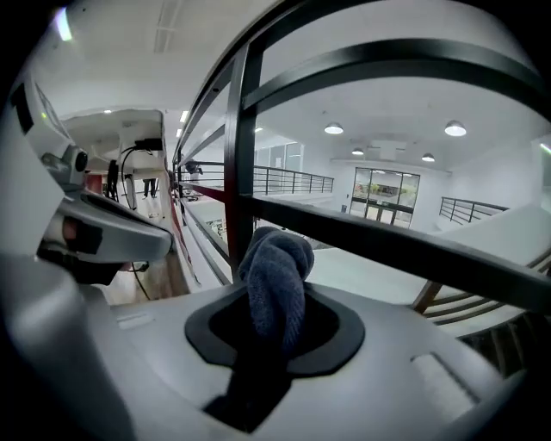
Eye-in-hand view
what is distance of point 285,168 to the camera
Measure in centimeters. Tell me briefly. Measured from the camera, point 285,168 is 571.4 centimeters away.
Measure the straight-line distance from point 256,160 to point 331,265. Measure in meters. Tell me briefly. Going straight from point 256,160 to point 331,265 covers 6.839 meters.
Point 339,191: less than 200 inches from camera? no
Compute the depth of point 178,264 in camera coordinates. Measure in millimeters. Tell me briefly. Looking through the camera, point 178,264 is about 834 millimeters away.
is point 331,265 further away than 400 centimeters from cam no
